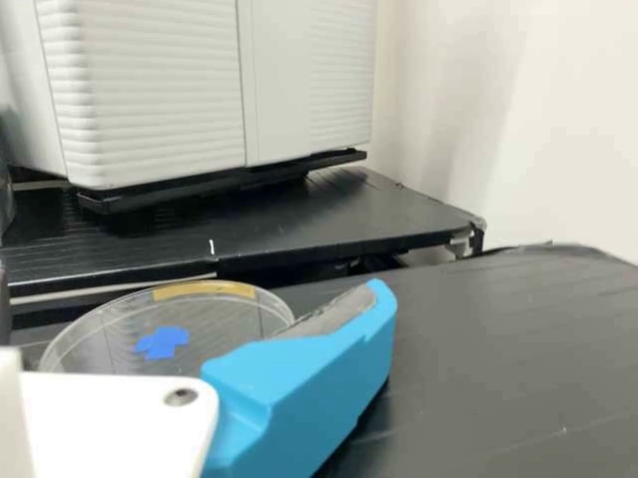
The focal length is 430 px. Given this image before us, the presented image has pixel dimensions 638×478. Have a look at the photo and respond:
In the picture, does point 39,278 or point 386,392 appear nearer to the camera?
point 386,392

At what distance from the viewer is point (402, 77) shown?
0.49 meters

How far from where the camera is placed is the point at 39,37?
286 mm

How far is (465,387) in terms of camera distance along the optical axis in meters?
0.15

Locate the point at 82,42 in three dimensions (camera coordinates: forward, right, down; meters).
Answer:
(0.269, -0.144, -0.120)

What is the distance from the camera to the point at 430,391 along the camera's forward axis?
0.15 meters

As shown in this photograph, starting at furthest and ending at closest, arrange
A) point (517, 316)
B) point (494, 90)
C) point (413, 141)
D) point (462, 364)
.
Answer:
1. point (413, 141)
2. point (494, 90)
3. point (517, 316)
4. point (462, 364)

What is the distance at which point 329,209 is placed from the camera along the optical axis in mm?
379

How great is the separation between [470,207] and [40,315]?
14.09 inches

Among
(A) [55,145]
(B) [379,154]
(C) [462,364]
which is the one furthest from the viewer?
(B) [379,154]

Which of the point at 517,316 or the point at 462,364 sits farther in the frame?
the point at 517,316

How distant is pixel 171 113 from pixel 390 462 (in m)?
0.28

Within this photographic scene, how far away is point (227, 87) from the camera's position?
347mm

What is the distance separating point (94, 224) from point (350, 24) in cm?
30.2

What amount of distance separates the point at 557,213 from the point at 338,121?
228 mm

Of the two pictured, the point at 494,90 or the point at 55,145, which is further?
the point at 494,90

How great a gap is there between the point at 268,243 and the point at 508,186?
21.3 centimetres

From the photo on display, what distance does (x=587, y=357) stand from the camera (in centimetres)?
17.0

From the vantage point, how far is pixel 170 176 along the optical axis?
0.33m

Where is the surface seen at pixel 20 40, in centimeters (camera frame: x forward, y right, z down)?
(30.7, -20.8, -13.9)

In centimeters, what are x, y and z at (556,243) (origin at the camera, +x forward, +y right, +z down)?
(27.1, 14.7, 0.3)

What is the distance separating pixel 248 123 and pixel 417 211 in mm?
162

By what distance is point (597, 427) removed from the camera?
13.7 cm
